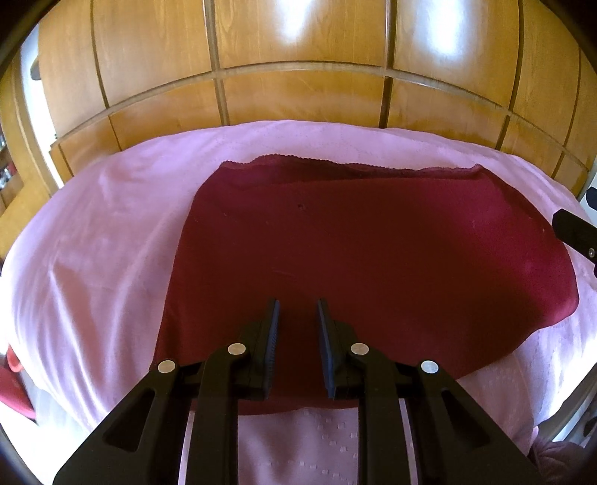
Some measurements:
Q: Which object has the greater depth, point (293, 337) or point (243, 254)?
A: point (243, 254)
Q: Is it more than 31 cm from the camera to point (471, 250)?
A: no
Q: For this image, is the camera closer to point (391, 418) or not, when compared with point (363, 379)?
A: yes
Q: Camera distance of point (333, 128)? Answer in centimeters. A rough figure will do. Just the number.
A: 40
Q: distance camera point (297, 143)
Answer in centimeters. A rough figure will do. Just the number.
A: 36
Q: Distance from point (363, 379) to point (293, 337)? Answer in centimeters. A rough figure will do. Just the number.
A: 6
